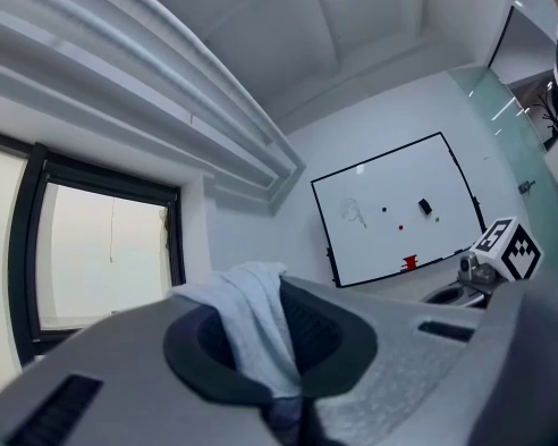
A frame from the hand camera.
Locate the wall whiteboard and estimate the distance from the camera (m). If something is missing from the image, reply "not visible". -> (402, 208), 1.17m
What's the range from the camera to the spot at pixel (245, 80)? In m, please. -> 1.75m.
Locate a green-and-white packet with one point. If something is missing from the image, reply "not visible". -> not visible
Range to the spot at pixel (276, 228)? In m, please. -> 1.95m.
